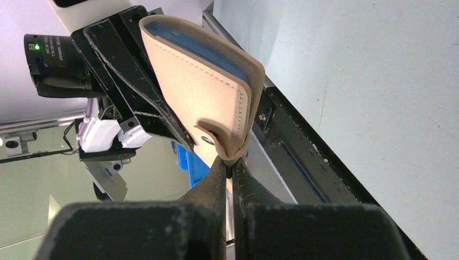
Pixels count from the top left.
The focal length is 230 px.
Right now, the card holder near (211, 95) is 50 millimeters from the gripper tips.
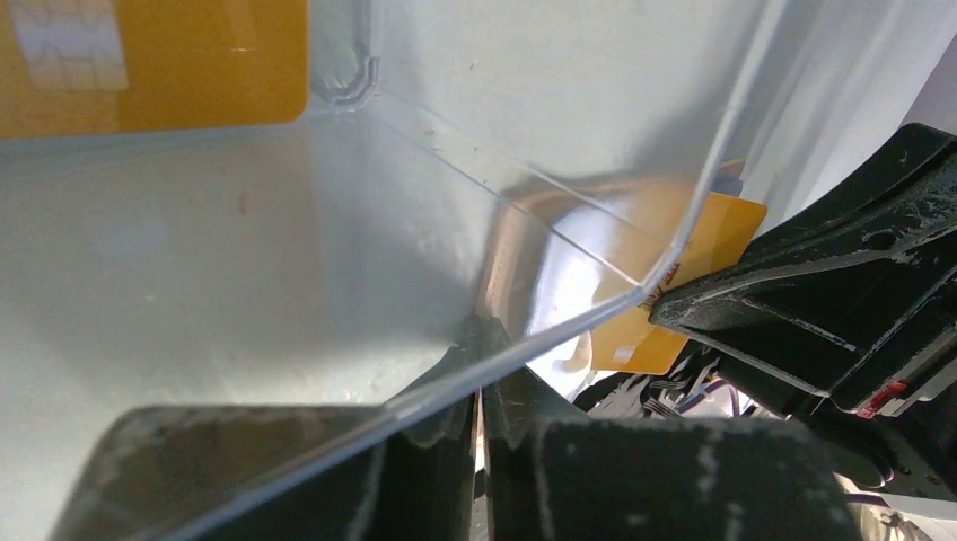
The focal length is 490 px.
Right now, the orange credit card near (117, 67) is 109 millimeters from the gripper tips.
